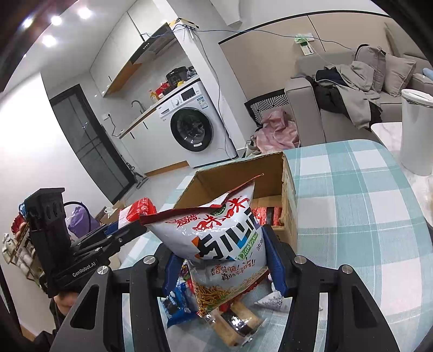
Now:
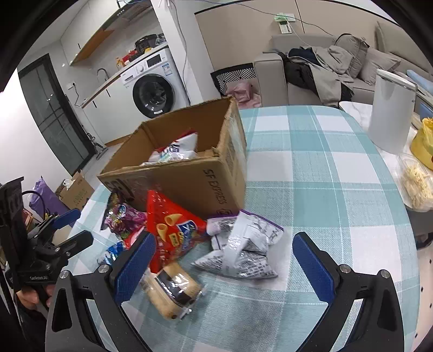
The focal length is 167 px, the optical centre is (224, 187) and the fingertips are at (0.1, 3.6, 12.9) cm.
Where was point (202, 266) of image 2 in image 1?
[263, 305]
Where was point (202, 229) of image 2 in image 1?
[263, 275]
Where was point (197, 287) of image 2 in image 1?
[258, 321]
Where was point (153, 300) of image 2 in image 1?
[219, 332]
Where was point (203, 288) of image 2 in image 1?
[263, 321]
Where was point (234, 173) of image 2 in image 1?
[292, 231]
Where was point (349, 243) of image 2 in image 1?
[380, 278]
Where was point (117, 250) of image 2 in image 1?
[181, 290]
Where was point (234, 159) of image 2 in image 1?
[291, 218]
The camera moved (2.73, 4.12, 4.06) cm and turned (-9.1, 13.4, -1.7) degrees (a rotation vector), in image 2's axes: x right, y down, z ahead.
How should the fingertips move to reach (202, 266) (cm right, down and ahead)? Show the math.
Same point in image 1: (263, 305)
Lens distortion: too large to triangulate
Depth by eye ≈ 16.5 cm
Right of the camera ≈ -2.4 cm
Down from the camera ≈ 8.6 cm
Offset = (right, down, depth) − fingertips = (-2.4, 8.6, 16.5) − (0.1, 3.6, 12.9) = (-2.5, 5.0, 3.6) cm
Between the fingers? no
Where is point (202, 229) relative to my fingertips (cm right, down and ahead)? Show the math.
Same point in image 1: (263, 275)
Lens distortion: too large to triangulate
Depth by eye ≈ 18.9 cm
Right of the camera = (x − centre x) × depth ÷ focal length = (202 − 224) × 18.9 ÷ 167 = -2.5 cm
Down from the camera = (y − centre y) × depth ÷ focal length = (229 − 187) × 18.9 ÷ 167 = 4.8 cm
Offset = (right, down, depth) − fingertips = (-2.5, 4.8, 18.9) − (0.1, 3.6, 12.9) = (-2.6, 1.2, 6.0) cm
Between the fingers? no
